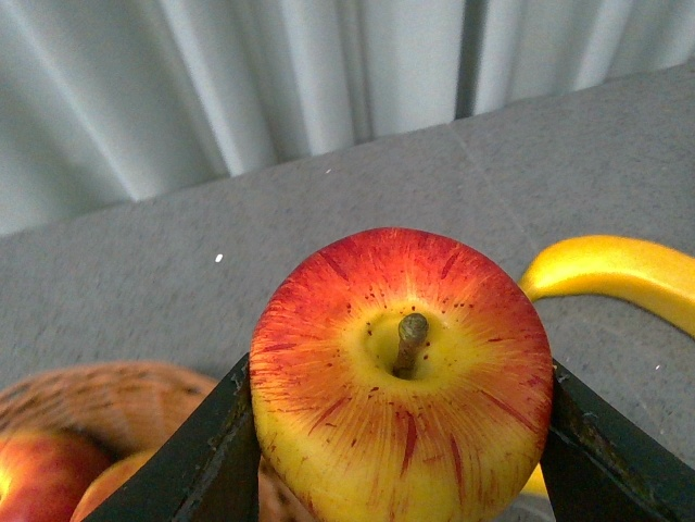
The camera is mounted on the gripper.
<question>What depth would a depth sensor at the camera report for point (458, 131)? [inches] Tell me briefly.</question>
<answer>The camera sees point (458, 131) at a depth of 17.9 inches.</answer>
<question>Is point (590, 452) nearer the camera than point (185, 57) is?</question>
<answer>yep</answer>
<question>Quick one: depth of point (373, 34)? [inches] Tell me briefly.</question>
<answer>Measured from the camera, point (373, 34) is 16.0 inches away.</answer>
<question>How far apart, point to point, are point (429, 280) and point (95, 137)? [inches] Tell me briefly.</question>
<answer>From point (429, 280) to point (95, 137) it is 15.2 inches.</answer>
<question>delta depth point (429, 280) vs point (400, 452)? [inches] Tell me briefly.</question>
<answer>The distance from the camera to point (429, 280) exceeds that to point (400, 452) by 0.8 inches.</answer>
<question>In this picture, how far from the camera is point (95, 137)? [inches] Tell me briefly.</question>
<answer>In camera coordinates, point (95, 137) has a depth of 14.7 inches.</answer>
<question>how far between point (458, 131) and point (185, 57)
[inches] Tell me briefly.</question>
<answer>Taking depth into account, point (458, 131) and point (185, 57) are 10.7 inches apart.</answer>
